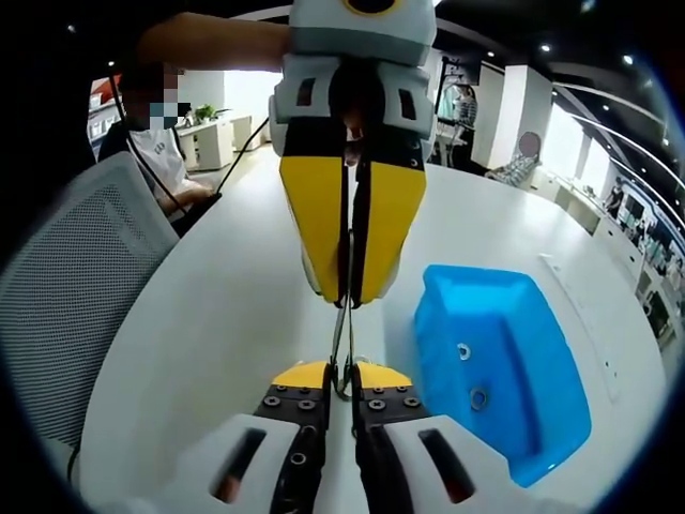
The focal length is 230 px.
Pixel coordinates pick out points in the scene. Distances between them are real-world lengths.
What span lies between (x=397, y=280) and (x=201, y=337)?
0.190m

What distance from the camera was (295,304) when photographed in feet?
0.621

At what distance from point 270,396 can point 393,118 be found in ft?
0.393

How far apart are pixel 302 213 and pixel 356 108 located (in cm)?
6.3

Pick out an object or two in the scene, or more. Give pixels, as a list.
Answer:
- thin tweezers [345, 311]

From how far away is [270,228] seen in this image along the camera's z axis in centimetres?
27.7

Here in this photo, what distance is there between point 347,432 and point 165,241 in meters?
0.295

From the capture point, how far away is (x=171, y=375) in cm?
11.9

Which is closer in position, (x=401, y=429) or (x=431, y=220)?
(x=401, y=429)

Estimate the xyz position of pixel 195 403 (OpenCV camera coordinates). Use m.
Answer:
(-0.104, 0.099, 0.108)

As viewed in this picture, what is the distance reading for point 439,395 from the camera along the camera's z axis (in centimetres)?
11.1

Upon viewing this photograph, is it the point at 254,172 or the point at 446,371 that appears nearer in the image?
the point at 446,371

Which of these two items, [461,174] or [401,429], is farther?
[461,174]

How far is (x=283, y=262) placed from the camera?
0.229 meters

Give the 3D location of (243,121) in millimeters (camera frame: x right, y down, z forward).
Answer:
(-1709, -2377, 3022)

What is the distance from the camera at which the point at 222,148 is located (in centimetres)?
257.8

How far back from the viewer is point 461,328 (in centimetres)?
17.5

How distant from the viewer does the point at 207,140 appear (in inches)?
93.69
